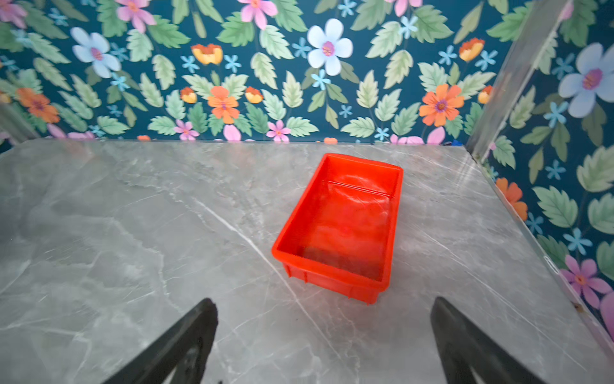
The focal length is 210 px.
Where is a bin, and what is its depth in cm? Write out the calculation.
Position in the image: (338, 226)
Edge pixels: (323, 287), (366, 159)
Size in the image = √((366 − 323)² + (287 − 159)²) = 135 px
Actual size ≈ 19.5 cm
Distance = focal length × actual size ÷ size in the image = 210 × 19.5 ÷ 135 = 30.3 cm
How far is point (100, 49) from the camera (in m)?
0.46
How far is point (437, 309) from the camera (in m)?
0.09
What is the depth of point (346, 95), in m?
0.47
